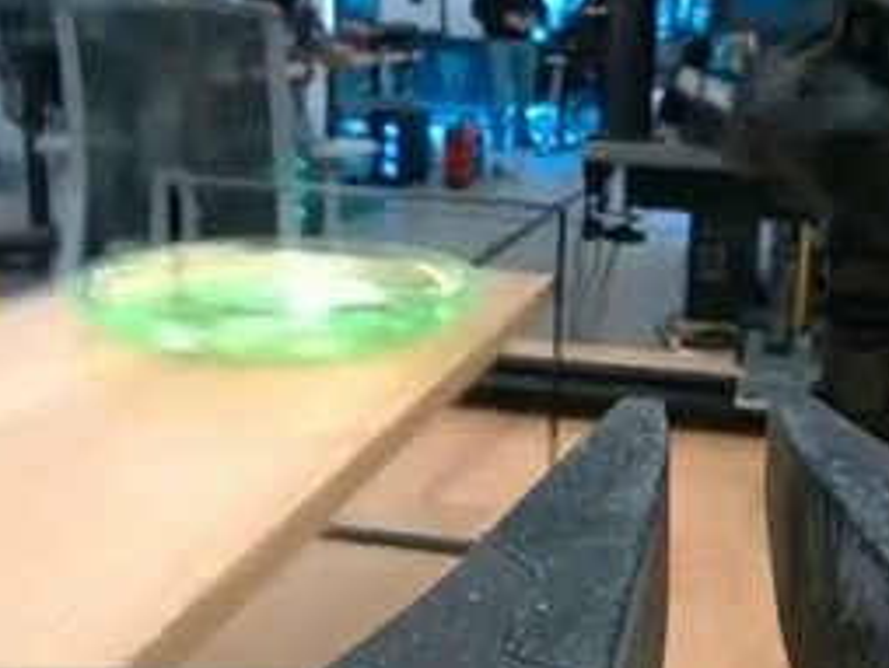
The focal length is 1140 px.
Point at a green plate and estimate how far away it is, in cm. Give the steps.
Position in the image: (215, 302)
Edges: (82, 302), (470, 302)
Size in the image = 470 - 82 = 388 px
True size ≈ 15.1 cm
Distance from the camera = focal length * true size / size in the image = 1140 * 15.1 / 388 = 44.4 cm
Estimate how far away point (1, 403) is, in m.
0.344
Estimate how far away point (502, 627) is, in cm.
6.3
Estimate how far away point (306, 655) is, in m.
0.485
